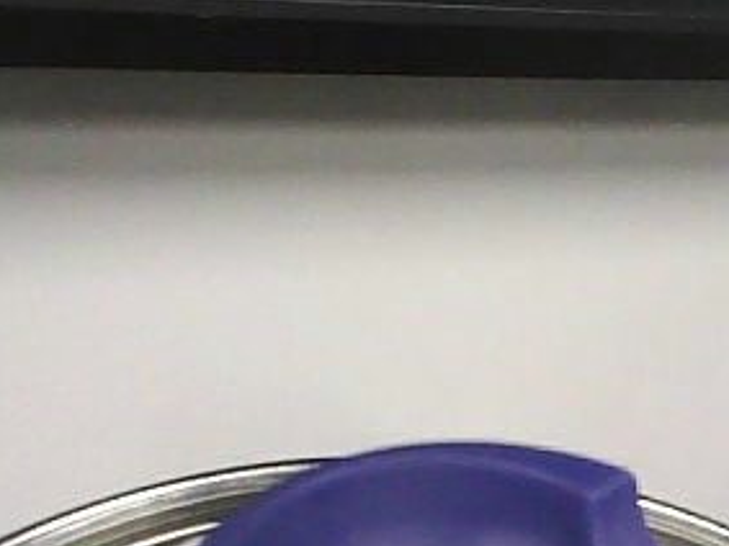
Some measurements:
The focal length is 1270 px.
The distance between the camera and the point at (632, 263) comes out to fifty-four centimetres.
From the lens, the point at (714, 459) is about fifty-seven centimetres away.
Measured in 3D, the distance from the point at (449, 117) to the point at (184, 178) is ten centimetres.
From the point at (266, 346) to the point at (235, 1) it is fifteen centimetres.
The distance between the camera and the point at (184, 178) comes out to forty-seven centimetres.
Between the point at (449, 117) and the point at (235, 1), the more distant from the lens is the point at (449, 117).
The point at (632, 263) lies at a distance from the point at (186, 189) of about nineteen centimetres.
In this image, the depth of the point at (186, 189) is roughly forty-seven centimetres.
